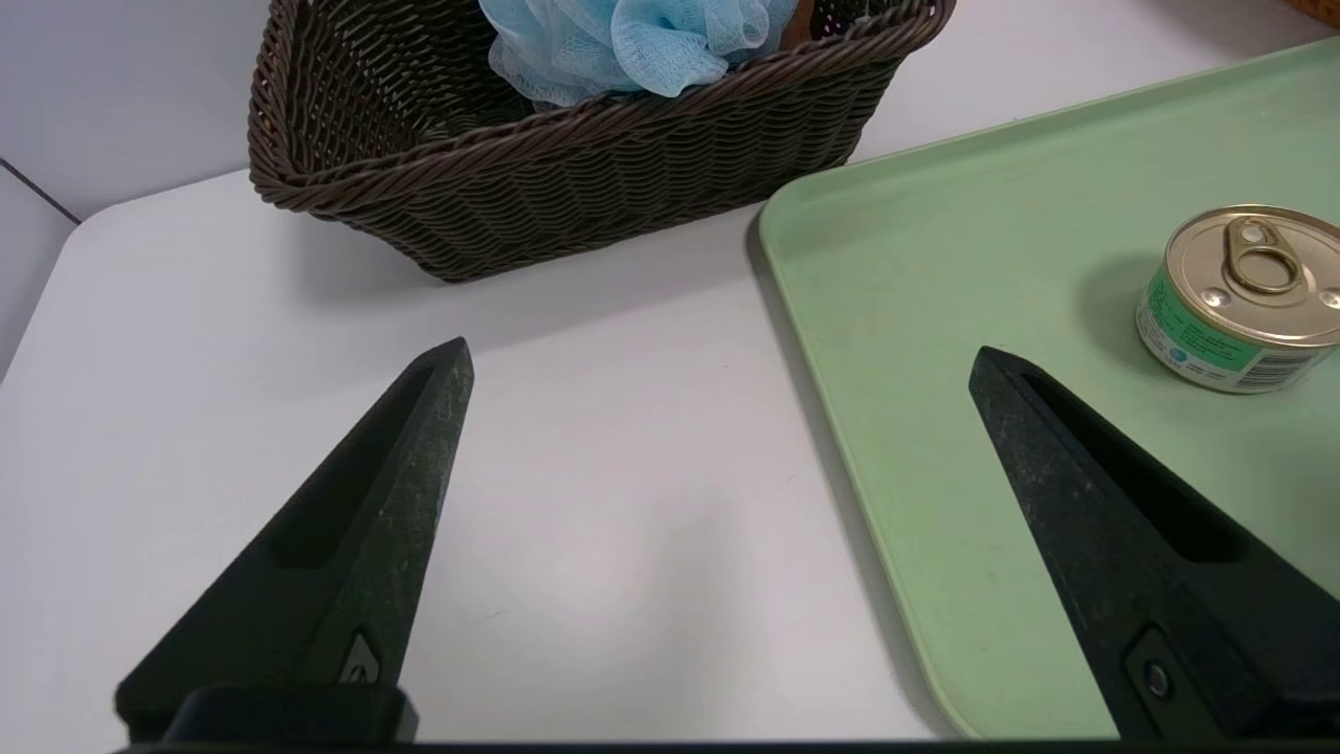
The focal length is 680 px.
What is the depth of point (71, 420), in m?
0.353
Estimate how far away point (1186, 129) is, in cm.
33.2
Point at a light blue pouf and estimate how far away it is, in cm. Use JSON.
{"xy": [628, 37], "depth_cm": 23.9}
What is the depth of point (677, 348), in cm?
31.4
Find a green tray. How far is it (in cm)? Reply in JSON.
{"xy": [941, 313], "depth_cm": 29.8}
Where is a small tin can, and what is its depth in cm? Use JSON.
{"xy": [1246, 298], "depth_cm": 23.8}
